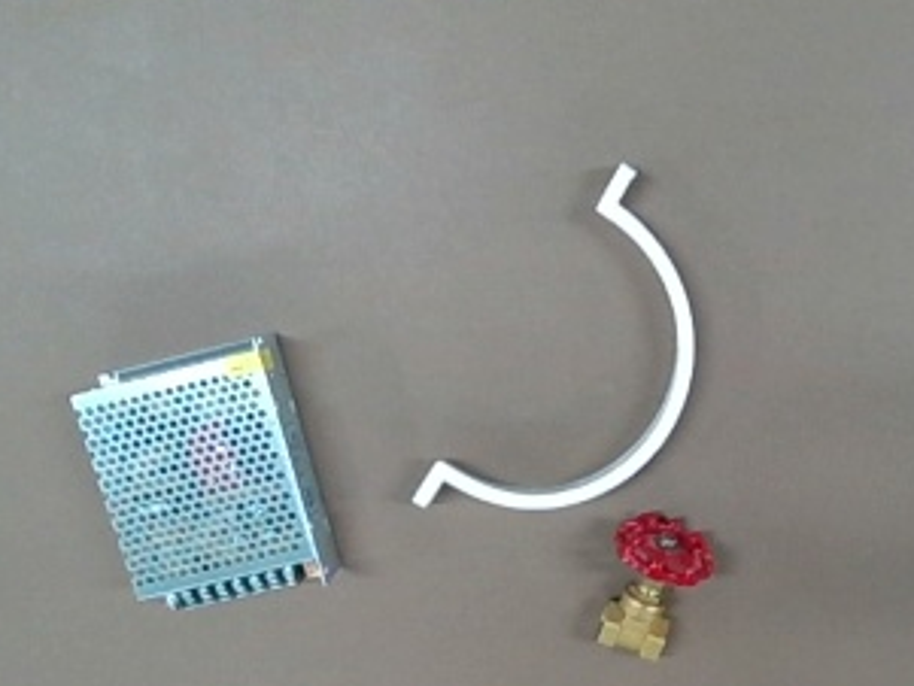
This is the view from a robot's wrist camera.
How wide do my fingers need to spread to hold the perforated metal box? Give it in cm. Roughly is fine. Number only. 10
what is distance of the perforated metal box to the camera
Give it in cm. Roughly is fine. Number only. 58
